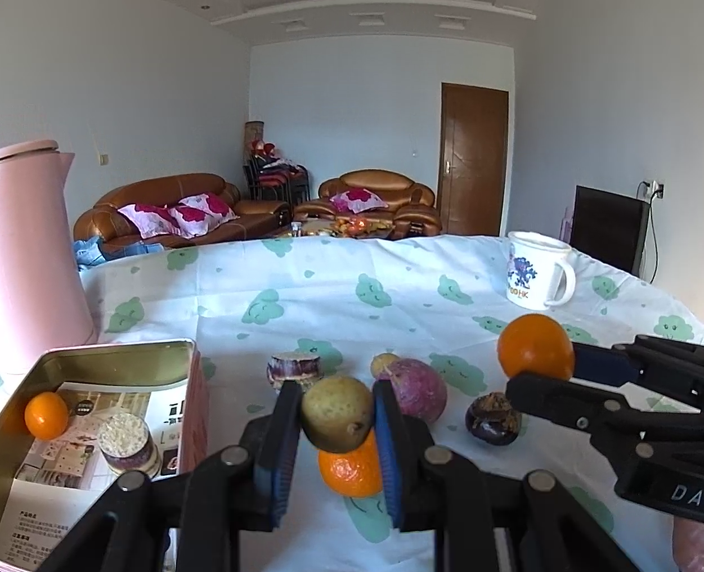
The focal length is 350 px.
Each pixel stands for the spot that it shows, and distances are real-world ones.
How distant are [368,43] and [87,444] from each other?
4853 millimetres

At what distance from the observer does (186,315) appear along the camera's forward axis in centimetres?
37.0

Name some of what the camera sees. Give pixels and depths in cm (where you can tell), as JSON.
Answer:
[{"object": "greenish-yellow pear", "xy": [337, 413], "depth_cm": 9.8}, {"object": "mangosteen", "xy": [493, 418], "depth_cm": 20.3}, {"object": "round purple fruit", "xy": [417, 389], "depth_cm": 20.9}, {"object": "pink tin", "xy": [66, 364], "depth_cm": 21.2}, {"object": "small yellowish fruit", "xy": [384, 364]}, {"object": "mandarin", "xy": [350, 473], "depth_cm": 15.9}]

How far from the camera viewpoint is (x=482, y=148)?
3921 mm

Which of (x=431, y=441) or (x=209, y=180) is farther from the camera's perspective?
(x=209, y=180)

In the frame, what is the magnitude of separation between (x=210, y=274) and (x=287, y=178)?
12.417 feet

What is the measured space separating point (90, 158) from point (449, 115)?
3.94m

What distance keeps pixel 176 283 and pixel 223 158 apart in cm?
402.6

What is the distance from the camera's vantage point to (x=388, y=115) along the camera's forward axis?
3.98 m

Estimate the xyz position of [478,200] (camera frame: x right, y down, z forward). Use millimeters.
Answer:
(1625, -1110, 4137)

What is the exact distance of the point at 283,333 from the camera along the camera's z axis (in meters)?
0.35

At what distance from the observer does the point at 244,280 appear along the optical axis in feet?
1.39

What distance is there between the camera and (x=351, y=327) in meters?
0.37

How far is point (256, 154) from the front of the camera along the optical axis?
4.02 meters

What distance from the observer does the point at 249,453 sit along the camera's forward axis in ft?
0.25

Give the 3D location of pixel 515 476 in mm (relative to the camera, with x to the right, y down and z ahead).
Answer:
(108, 121, 180)

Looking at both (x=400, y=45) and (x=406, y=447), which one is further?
(x=400, y=45)
